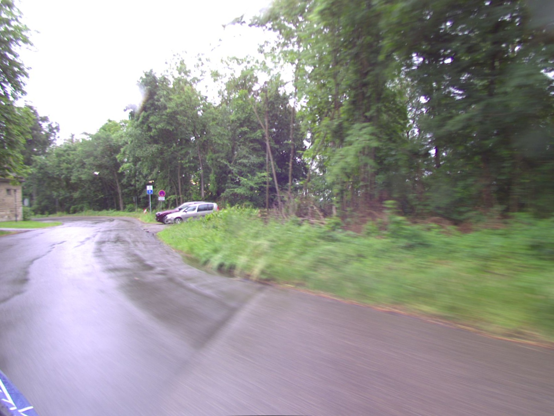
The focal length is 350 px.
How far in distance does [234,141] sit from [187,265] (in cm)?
3661

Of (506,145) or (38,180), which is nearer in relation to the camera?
(506,145)

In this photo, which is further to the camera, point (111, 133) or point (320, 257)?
point (111, 133)

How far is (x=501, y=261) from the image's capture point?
19.4ft

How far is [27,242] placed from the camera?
673 inches

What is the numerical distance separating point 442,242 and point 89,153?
188ft

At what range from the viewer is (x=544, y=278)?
5092 mm

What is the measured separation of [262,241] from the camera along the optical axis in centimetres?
906

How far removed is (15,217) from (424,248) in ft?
151

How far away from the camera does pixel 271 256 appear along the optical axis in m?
8.35

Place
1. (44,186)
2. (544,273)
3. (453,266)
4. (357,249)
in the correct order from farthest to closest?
(44,186)
(357,249)
(453,266)
(544,273)

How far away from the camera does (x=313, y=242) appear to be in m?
8.61

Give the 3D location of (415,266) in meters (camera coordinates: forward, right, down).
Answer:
(6.64, 2.64, 1.09)

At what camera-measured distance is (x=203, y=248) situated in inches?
430

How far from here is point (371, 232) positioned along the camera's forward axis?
1071 centimetres

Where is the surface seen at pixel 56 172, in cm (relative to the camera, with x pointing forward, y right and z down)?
(6616, -4261, -670)

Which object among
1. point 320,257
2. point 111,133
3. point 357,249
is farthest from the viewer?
point 111,133

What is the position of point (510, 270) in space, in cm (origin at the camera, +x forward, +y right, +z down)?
(558, 373, 97)

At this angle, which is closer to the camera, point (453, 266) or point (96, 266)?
point (453, 266)

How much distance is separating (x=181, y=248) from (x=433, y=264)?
345 inches

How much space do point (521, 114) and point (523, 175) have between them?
4.88 ft

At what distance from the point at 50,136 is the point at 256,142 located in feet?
192

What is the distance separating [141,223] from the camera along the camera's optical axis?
34.9 metres
